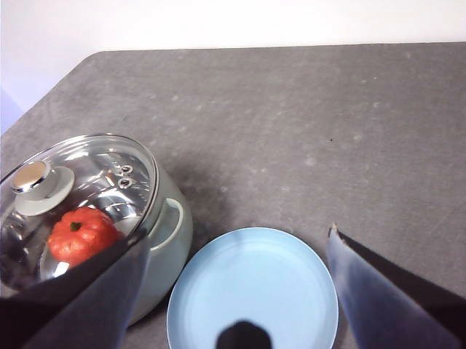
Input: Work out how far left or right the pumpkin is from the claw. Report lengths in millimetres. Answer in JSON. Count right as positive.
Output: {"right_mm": -190}
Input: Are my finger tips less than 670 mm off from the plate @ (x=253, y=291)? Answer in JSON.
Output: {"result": true}
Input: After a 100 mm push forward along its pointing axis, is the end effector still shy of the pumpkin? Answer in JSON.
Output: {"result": true}
